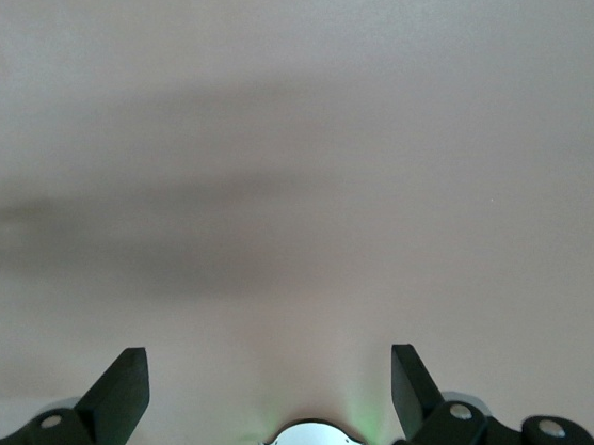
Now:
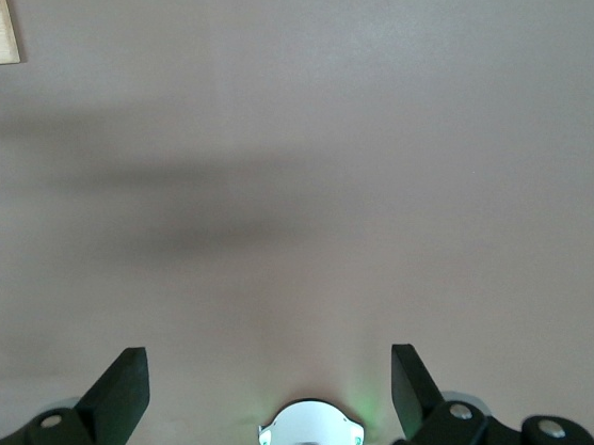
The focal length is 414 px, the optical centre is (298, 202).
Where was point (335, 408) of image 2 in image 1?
[337, 429]
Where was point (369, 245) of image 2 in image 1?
[373, 273]
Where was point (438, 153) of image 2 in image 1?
[451, 179]
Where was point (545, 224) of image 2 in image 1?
[563, 252]
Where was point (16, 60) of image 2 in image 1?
out of view
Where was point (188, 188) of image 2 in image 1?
[179, 215]
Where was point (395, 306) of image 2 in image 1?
[399, 333]
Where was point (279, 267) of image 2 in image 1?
[278, 294]
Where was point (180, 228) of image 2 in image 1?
[173, 255]
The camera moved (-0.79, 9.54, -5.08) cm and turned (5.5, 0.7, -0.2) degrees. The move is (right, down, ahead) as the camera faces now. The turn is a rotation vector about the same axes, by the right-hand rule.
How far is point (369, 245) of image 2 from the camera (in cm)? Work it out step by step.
Match in image 1: (373, 273)
Lens distortion: small
With the camera's turn undone = (373, 273) rotated by (-5.5, -0.7, 0.2) degrees = (369, 315)
Parallax in y = 315 - 245 = 70 px
Pixels from centre = 315 - 202 = 113 px
Depth = (focal length * move down - pixels from centre * move ahead) / parallax = (414 * 9.54 - 113 * (-5.08)) / 70 = (3949.56 - (-574.04)) / 70 = 4523.6 / 70 = 64.6 cm
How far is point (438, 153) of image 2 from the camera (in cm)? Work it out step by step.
Match in image 1: (451, 179)
Lens distortion: small
With the camera's turn undone = (451, 179) rotated by (-5.5, -0.7, 0.2) degrees = (445, 219)
Parallax in y = 219 - 153 = 66 px
Pixels from centre = 219 - 202 = 17 px
Depth = (focal length * move down - pixels from centre * move ahead) / parallax = (414 * 9.54 - 17 * (-5.08)) / 66 = (3949.56 - (-86.36)) / 66 = 4035.92 / 66 = 61.2 cm
